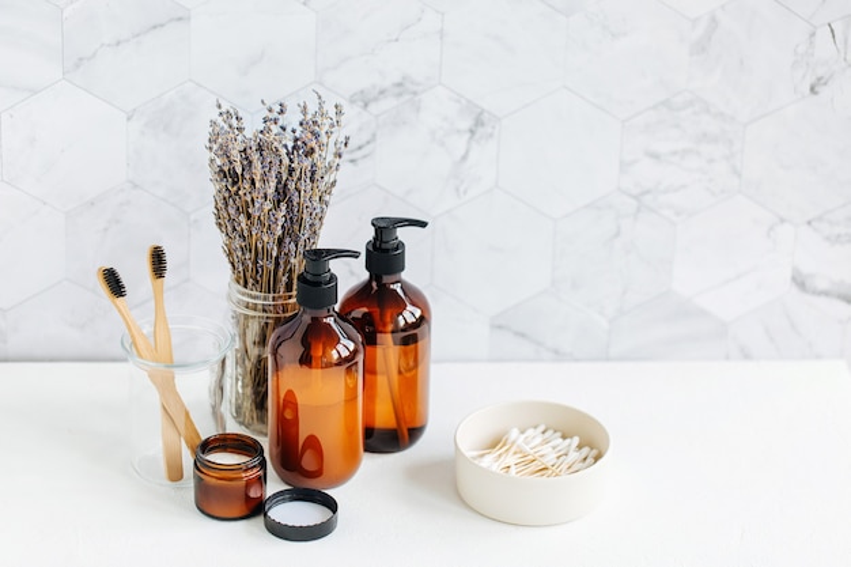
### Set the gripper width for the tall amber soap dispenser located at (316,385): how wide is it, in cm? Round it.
7 centimeters

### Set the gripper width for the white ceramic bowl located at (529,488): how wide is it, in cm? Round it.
12 centimeters

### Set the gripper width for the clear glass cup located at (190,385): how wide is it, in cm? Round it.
8 centimeters

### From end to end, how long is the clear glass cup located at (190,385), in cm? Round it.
14 centimeters

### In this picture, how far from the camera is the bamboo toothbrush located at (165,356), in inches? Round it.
59 inches

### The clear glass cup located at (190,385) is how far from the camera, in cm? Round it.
150 centimeters

